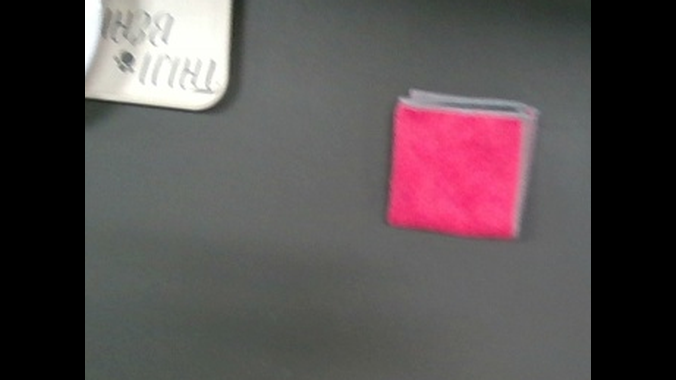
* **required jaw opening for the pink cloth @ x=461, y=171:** 12 centimetres
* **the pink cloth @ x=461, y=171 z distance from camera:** 51 centimetres
